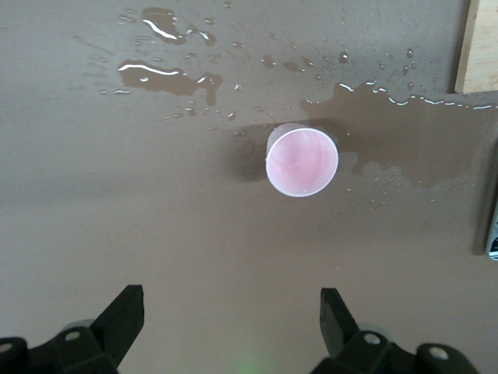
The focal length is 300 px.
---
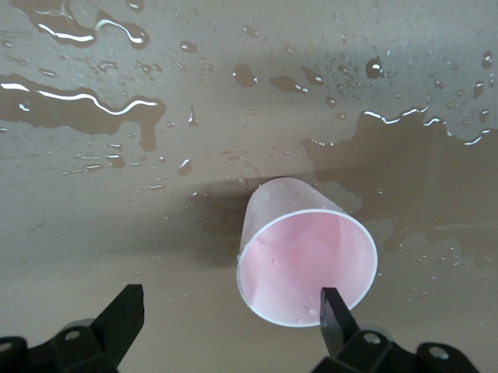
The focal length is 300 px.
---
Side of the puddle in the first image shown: right.
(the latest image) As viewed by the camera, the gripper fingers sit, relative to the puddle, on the right.
